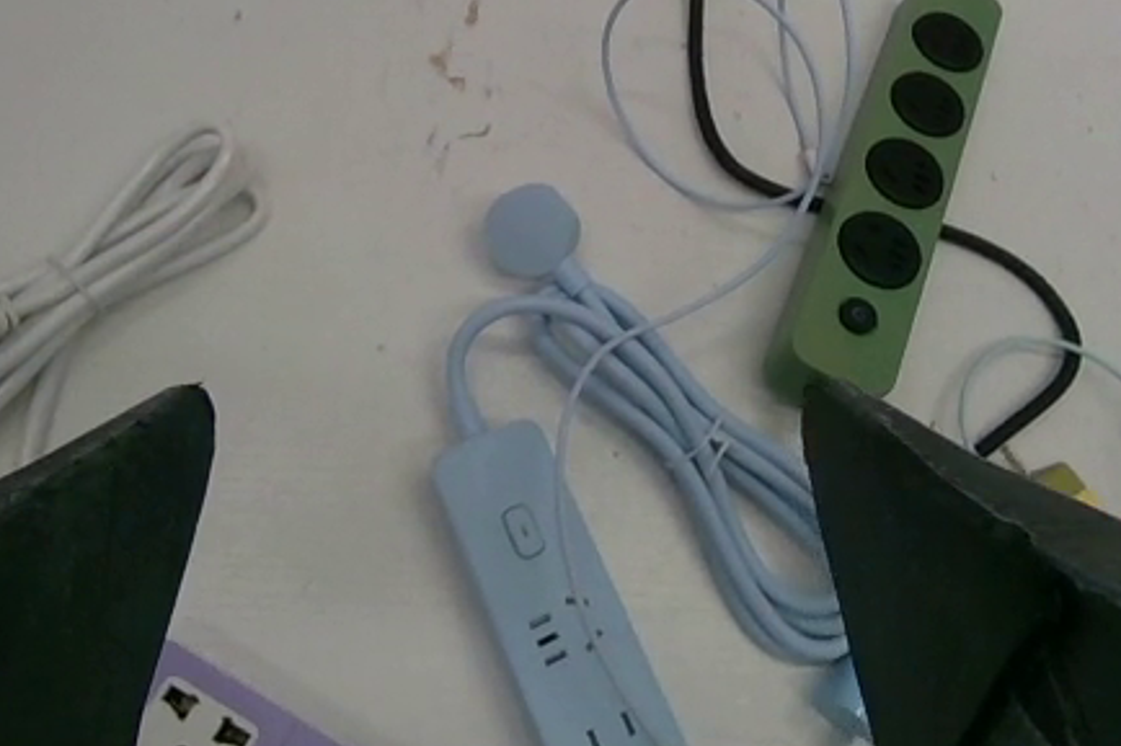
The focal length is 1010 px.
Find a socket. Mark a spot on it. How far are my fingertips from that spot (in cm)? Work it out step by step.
Where the fingertips would meet: at (511, 396), depth: about 14.8 cm
Socket: at (892, 176), depth: about 43.9 cm
Ahead = object depth - fingertip depth = 43.9 - 14.8 = 29.1 cm
Right of the fingertips: about 15.0 cm
Down from the fingertips: about -4.8 cm
Distance = sqrt(ahead^2 + right^2 + down^2) = sqrt(29.1^2 + 15.0^2 + (-4.8)^2) = 33.1 cm
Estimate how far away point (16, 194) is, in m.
0.395
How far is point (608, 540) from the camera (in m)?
0.381
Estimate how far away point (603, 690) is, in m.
0.332
